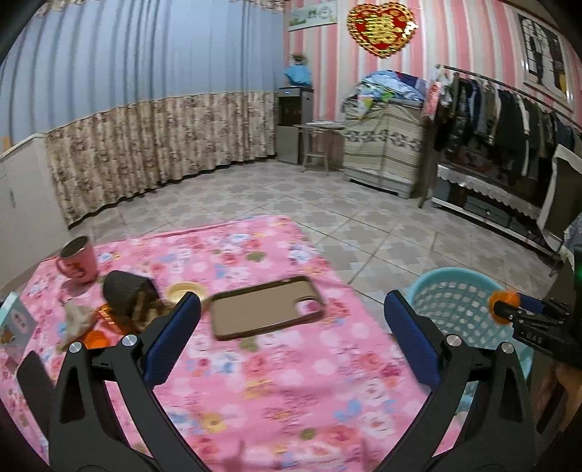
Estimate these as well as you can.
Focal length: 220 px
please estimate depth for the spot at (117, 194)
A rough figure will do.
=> 1.7 meters
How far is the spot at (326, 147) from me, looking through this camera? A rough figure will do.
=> 2.6 meters
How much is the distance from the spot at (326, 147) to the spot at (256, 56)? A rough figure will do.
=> 1.5 meters
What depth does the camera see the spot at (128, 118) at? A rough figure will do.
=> 1.5 meters
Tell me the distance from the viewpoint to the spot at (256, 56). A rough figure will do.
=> 2.2 meters
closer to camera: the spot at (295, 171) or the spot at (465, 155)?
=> The spot at (465, 155)
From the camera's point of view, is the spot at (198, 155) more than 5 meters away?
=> No
